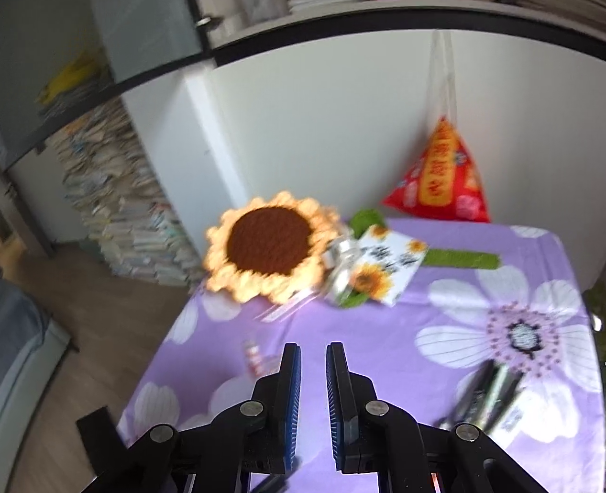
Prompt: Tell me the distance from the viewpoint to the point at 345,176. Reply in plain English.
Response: Approximately 67.1cm.

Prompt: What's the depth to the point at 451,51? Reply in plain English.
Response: Looks like 41.0cm.

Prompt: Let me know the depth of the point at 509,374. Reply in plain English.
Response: 23.4cm, roughly.

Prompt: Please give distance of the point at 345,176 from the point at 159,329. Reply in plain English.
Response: Looks like 99.1cm.

